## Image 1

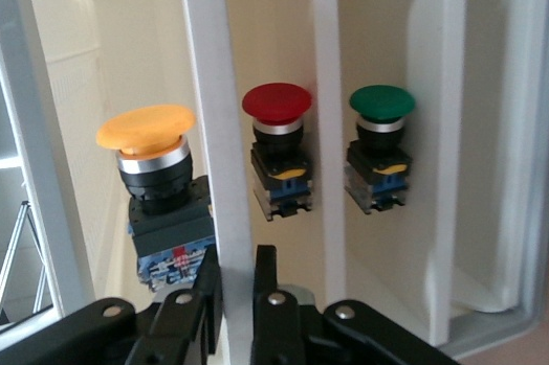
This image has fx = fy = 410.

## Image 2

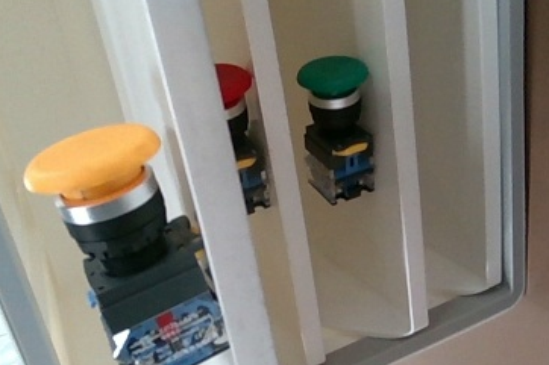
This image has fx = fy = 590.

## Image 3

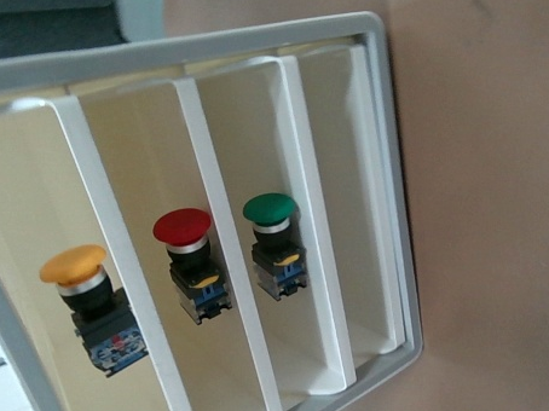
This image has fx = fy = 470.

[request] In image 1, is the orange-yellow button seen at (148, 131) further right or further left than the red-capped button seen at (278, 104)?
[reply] left
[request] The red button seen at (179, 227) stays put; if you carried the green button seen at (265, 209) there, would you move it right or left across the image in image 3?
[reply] left
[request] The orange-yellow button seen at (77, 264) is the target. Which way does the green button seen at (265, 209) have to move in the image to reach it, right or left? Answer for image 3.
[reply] left
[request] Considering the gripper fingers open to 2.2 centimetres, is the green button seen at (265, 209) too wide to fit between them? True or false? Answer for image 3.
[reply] true
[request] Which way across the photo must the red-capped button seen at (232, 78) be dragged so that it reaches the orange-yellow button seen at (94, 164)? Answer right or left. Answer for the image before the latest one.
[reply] left
